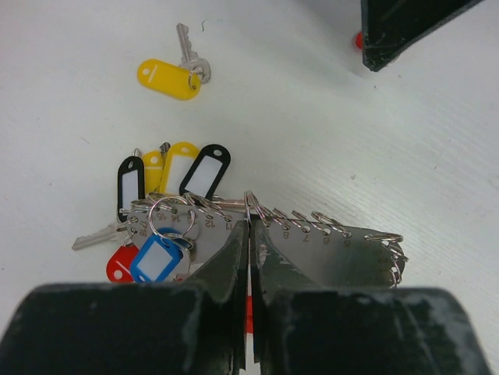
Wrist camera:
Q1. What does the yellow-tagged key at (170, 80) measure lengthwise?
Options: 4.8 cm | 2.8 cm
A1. 4.8 cm

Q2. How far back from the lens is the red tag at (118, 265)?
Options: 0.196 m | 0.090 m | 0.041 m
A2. 0.196 m

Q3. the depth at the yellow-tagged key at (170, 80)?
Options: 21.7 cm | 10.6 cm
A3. 21.7 cm

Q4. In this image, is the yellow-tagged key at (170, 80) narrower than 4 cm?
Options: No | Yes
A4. Yes

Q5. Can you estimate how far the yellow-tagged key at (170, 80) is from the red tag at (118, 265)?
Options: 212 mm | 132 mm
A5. 132 mm

